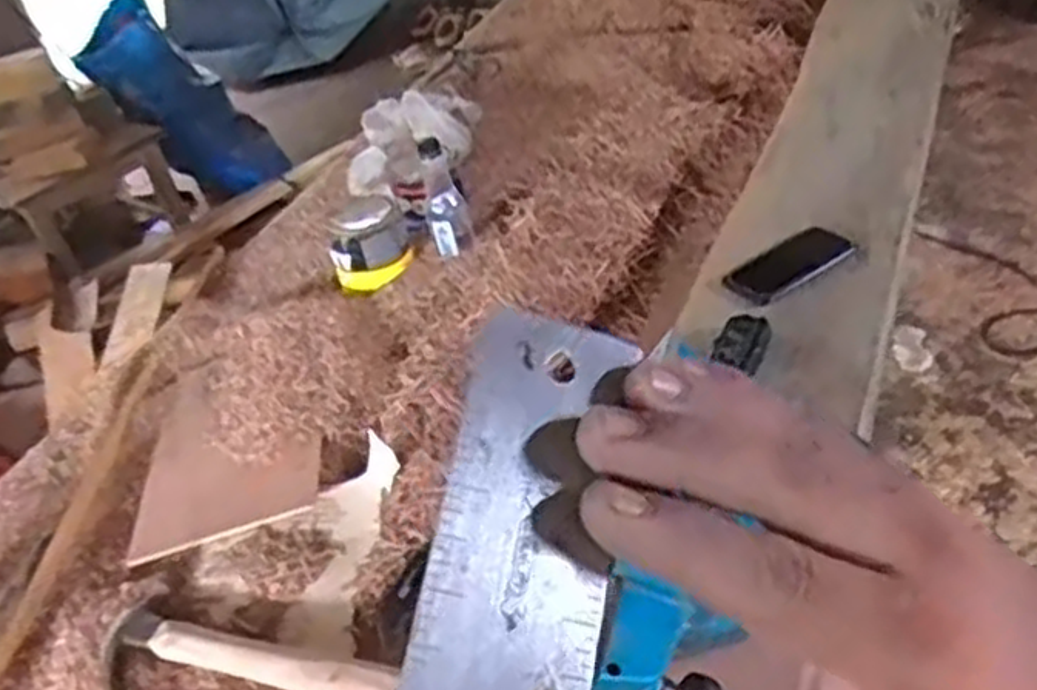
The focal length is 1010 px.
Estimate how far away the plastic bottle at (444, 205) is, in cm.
132.3
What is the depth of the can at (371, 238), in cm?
134.1
